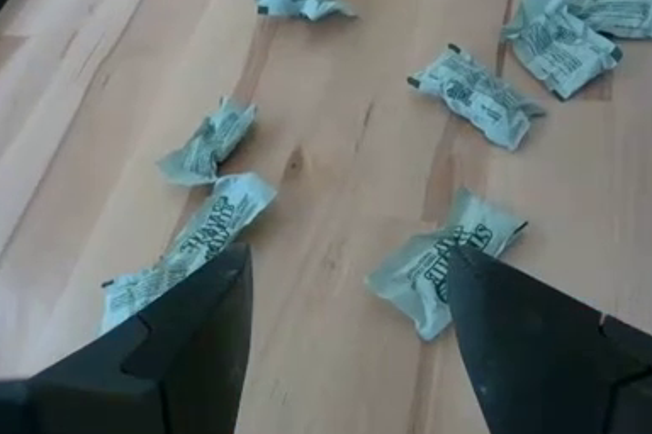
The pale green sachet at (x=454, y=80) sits 0.150 m from the gripper's fingertips.
